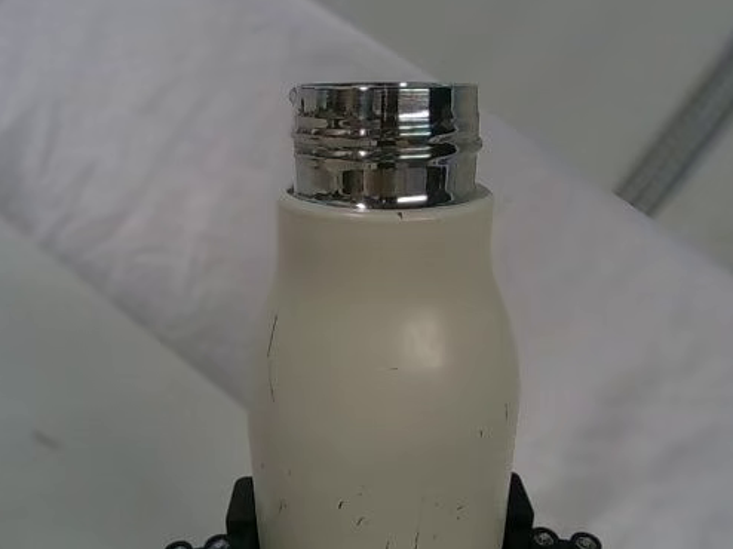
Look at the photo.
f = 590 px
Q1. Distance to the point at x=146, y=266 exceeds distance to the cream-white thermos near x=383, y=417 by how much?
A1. 0.450 m behind.

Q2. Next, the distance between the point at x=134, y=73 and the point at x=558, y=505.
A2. It's about 0.547 m.

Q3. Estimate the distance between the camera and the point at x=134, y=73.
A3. Looks like 0.549 m.

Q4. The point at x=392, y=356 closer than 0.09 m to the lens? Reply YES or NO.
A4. NO

